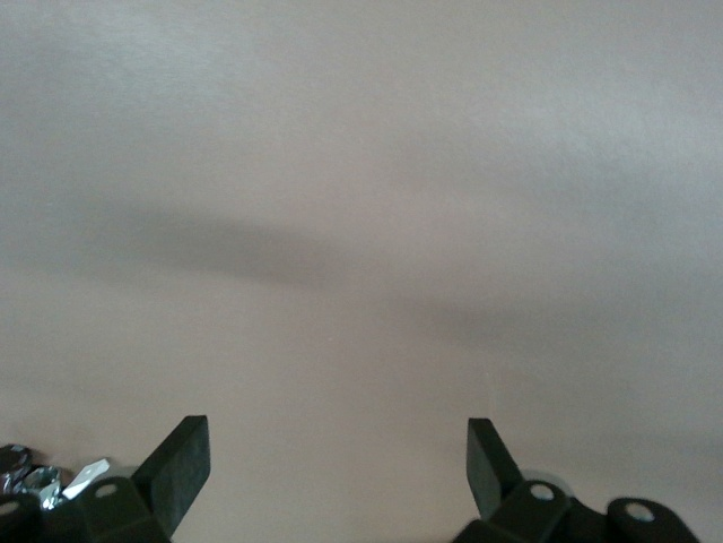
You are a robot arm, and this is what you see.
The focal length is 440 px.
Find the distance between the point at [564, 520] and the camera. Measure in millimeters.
97 mm.
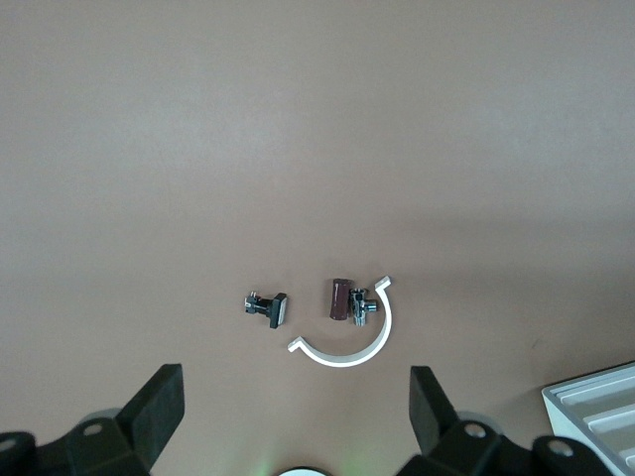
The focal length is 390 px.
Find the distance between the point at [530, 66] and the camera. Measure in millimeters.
550 mm.
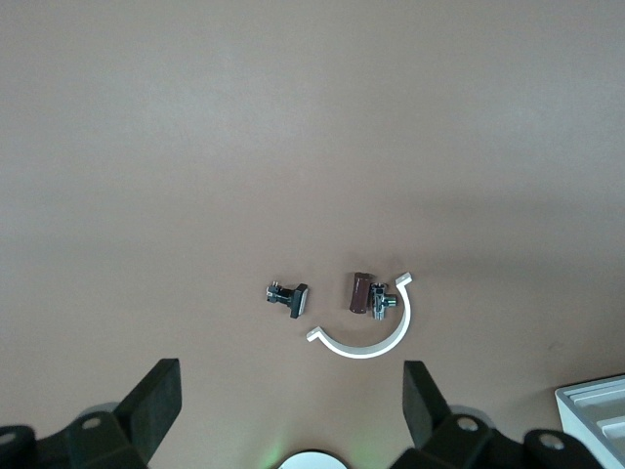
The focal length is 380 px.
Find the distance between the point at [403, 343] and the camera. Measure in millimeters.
641 mm.
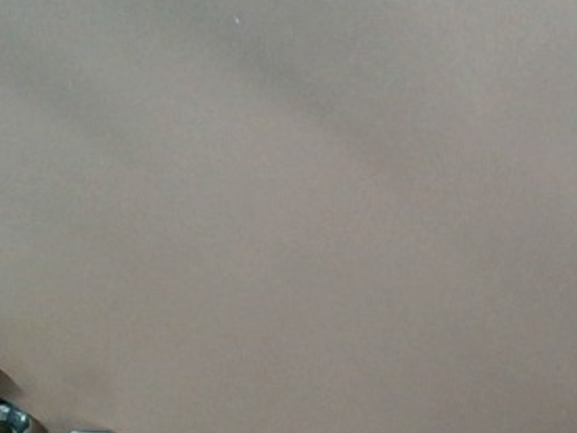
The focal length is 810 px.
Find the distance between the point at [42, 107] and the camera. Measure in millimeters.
357 mm.
